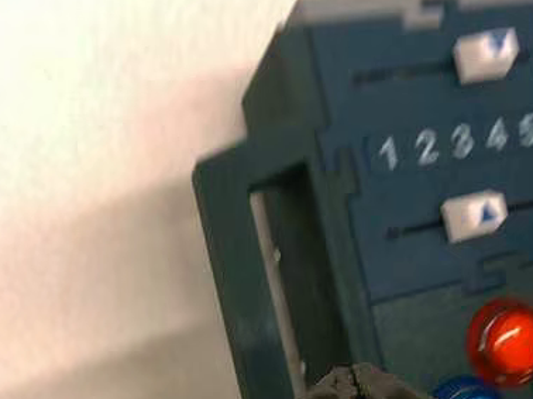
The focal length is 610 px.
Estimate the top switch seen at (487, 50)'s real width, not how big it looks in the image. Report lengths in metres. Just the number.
0.023
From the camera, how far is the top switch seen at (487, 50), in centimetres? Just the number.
21.6
